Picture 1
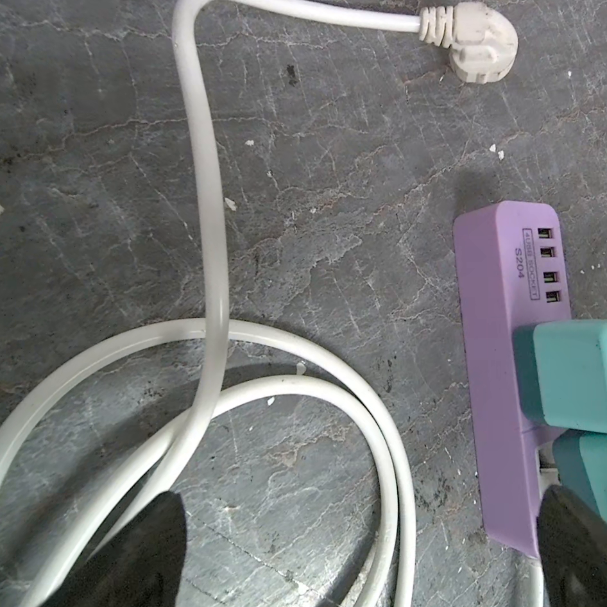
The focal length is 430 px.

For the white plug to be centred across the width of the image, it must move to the left.
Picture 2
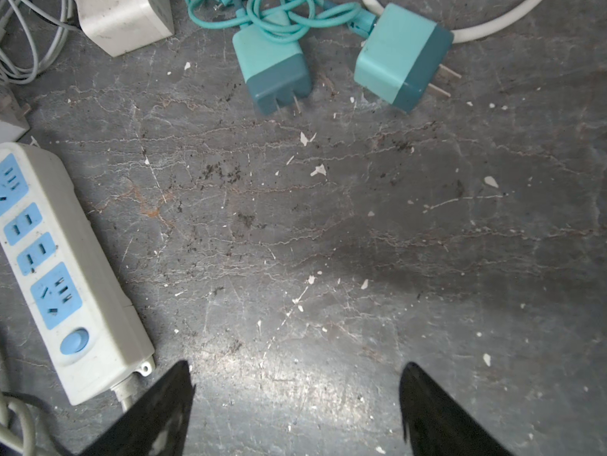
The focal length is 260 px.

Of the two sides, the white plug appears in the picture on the left.
